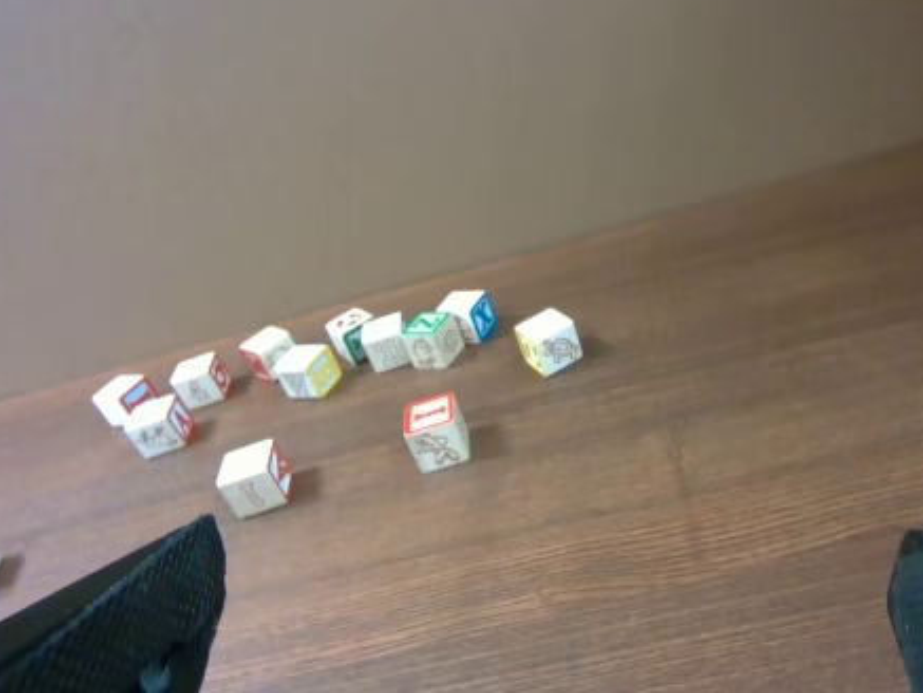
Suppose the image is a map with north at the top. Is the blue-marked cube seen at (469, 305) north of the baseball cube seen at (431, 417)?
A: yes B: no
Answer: A: yes
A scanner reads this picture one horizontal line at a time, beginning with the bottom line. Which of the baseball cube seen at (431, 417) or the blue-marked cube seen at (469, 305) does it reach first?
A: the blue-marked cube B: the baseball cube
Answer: B: the baseball cube
